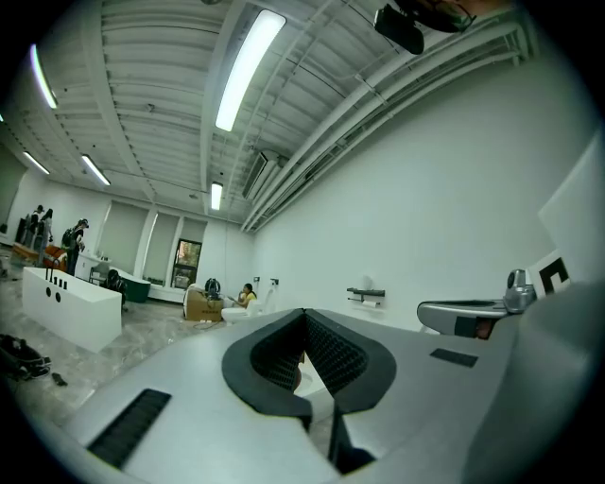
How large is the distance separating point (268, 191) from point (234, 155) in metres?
0.89

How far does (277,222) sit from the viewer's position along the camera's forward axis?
332.4cm

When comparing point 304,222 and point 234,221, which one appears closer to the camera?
point 304,222

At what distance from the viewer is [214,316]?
2.90 m

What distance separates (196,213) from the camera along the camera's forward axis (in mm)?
4032

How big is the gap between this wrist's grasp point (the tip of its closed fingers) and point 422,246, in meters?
1.09

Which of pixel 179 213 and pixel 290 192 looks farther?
pixel 179 213

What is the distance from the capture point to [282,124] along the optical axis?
1.62 meters

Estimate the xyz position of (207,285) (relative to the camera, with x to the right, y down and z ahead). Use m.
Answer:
(-2.417, 1.139, 3.150)

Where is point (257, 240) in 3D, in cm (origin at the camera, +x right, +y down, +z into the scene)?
(-149.2, 1.1, 459.1)

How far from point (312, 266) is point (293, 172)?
150.0 cm

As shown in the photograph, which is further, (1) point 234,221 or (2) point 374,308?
(1) point 234,221

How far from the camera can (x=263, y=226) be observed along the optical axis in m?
4.31

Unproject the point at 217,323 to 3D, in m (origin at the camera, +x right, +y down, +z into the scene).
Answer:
(-1.972, 1.946, 2.759)

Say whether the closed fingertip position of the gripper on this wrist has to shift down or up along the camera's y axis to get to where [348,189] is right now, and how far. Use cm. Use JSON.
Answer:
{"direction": "up", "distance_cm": 64.5}

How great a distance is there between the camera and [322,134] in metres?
1.73

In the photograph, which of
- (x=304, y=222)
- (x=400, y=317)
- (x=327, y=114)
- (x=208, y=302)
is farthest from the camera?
(x=208, y=302)

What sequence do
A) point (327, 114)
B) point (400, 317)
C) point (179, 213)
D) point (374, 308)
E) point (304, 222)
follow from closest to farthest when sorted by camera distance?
1. point (400, 317)
2. point (374, 308)
3. point (327, 114)
4. point (304, 222)
5. point (179, 213)

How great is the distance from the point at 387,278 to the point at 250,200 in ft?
11.83

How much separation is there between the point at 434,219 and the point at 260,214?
3326mm

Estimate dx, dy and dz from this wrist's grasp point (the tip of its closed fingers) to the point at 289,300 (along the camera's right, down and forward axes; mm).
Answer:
(-213, 890, 2031)

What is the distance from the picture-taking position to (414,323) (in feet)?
2.41

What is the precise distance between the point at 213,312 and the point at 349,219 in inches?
141.88

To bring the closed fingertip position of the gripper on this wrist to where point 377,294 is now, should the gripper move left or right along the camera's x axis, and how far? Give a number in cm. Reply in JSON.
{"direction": "right", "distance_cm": 56.1}

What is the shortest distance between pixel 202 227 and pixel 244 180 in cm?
260.6

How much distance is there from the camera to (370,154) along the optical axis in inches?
53.77

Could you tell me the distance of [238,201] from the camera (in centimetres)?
371.0
